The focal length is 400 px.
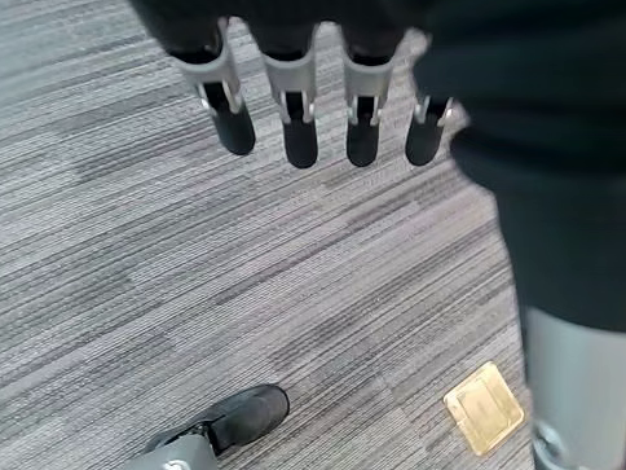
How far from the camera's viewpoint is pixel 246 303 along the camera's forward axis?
0.606 meters

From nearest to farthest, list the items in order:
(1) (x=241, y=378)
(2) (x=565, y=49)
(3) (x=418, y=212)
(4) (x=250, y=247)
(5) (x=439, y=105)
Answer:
(2) (x=565, y=49) → (5) (x=439, y=105) → (1) (x=241, y=378) → (4) (x=250, y=247) → (3) (x=418, y=212)

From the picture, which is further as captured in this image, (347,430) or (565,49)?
(347,430)

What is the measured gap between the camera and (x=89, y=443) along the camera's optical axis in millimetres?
515

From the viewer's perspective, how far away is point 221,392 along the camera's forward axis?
55.9 cm

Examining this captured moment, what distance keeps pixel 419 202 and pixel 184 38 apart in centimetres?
65.7

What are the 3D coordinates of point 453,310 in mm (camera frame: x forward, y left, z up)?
(667, -240, -128)

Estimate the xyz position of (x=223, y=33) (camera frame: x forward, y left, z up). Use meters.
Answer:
(0.112, 0.022, 0.050)

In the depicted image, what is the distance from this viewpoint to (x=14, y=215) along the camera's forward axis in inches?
23.39

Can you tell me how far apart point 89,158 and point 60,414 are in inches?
14.16

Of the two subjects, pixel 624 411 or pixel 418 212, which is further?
pixel 418 212

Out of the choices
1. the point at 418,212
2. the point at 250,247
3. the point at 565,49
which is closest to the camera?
the point at 565,49

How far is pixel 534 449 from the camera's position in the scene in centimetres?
8.0

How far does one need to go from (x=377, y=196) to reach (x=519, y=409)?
43.6 centimetres

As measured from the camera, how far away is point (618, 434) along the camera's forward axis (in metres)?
0.066

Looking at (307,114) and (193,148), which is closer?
(307,114)

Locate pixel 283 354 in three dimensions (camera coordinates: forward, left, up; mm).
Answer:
(591, 44, -178)

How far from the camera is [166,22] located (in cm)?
9.5

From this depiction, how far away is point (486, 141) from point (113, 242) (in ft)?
2.044

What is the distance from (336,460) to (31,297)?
0.475m

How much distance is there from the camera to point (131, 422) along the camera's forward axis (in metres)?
0.530

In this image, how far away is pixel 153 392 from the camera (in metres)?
0.546

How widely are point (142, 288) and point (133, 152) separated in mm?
210
